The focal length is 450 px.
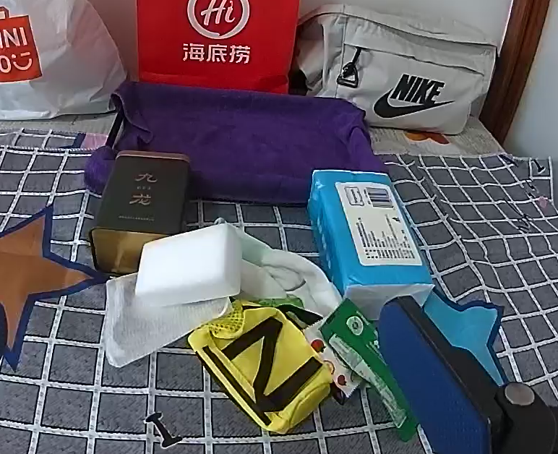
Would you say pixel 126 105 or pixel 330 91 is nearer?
pixel 126 105

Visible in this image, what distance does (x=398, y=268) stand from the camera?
1.283 feet

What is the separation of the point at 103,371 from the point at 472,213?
490 millimetres

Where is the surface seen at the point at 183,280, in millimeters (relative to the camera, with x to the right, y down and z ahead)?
(-70, 41, 325)

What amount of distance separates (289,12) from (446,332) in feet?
1.50

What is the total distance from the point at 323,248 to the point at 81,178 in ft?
0.94

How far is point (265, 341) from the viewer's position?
337 millimetres

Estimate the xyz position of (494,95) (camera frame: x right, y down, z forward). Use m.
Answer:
(0.480, -0.264, 0.860)

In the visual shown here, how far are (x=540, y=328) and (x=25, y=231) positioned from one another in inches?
22.44

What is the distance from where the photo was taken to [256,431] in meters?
0.32

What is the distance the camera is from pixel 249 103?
2.093 ft

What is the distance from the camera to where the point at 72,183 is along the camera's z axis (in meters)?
0.47

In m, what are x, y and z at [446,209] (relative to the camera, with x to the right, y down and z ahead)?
(0.223, -0.018, 0.560)

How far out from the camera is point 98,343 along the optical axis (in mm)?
339

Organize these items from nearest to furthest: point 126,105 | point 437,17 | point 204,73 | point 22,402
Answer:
1. point 22,402
2. point 126,105
3. point 204,73
4. point 437,17

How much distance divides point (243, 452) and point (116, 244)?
0.680ft

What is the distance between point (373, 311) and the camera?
1.319ft

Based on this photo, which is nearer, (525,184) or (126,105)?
(126,105)

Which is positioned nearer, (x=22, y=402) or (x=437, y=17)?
(x=22, y=402)

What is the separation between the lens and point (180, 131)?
1.917 feet

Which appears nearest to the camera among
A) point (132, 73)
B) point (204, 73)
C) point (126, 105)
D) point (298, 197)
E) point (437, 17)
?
point (298, 197)

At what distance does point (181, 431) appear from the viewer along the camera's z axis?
0.30 meters

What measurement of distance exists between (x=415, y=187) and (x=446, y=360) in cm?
52.4
